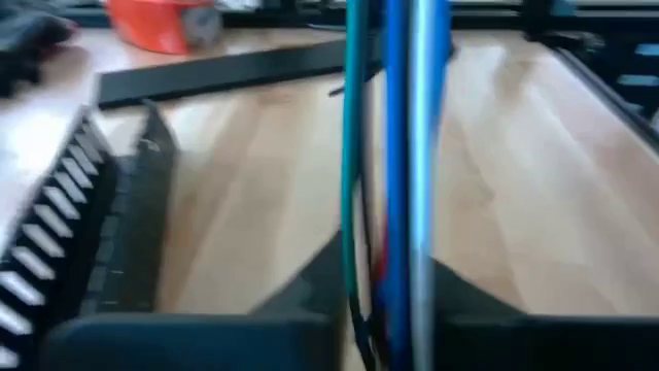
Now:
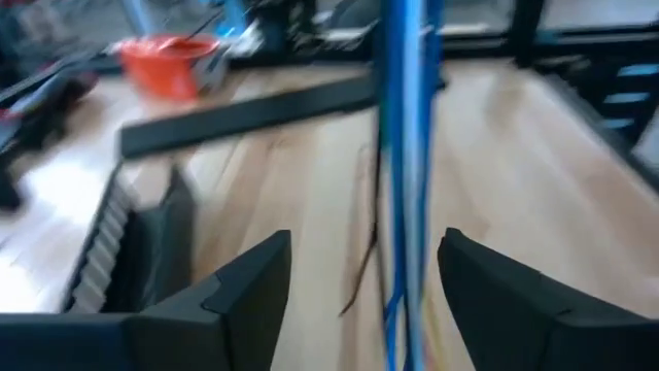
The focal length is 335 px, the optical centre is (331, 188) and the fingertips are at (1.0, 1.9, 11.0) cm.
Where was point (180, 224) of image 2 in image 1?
[154, 174]
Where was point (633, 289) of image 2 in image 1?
[643, 265]
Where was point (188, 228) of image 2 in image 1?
[165, 178]
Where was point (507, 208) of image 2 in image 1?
[514, 179]
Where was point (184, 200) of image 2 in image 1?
[160, 149]
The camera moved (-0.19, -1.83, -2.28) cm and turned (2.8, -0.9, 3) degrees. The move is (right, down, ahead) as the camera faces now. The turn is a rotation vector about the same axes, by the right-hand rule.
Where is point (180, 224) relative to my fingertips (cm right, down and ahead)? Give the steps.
Same point in image 1: (154, 174)
Lens distortion: small
Corrected for the turn = (154, 174) rotated by (-2.8, 0.9, -3) degrees = (161, 199)
Shift in y = 199 − 224 = -25 px
Pixels from centre = 199 − 188 = 11 px
Depth = (focal length × move down − pixels from centre × move ahead) / shift = (335 × (-1.83) − 11 × (-2.28)) / (-25) = (-613.05 − (-25.08)) / (-25) = -587.97 / (-25) = 23.5 cm
Right of the camera = (x − centre x) × depth / focal length = (180 − 331) × 23.5 / 335 = -10.6 cm
Down from the camera = (y − centre y) × depth / focal length = (224 − 188) × 23.5 / 335 = 2.5 cm
Offset = (right, down, depth) − fingertips = (-10.6, 2.5, 23.5) − (1.0, 1.9, 11.0) = (-11.6, 0.6, 12.5) cm
If I closed now, would that point be between the fingertips? no
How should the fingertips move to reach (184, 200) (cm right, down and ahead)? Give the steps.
Same point in image 1: (160, 149)
Lens distortion: small
Corrected for the turn = (160, 149) rotated by (-2.8, 0.9, -3) degrees = (166, 174)
Shift in y = 174 − 200 = -26 px
Pixels from centre = 174 − 188 = -14 px
Depth = (focal length × move down − pixels from centre × move ahead) / shift = (335 × (-1.83) − (-14) × (-2.28)) / (-26) = (-613.05 − 31.92) / (-26) = -644.97 / (-26) = 24.8 cm
Right of the camera = (x − centre x) × depth / focal length = (184 − 331) × 24.8 / 335 = -10.9 cm
Down from the camera = (y − centre y) × depth / focal length = (200 − 188) × 24.8 / 335 = 0.9 cm
Offset = (right, down, depth) − fingertips = (-10.9, 0.9, 24.8) − (1.0, 1.9, 11.0) = (-11.9, -1.0, 13.8) cm
If I closed now, would that point be between the fingertips? no
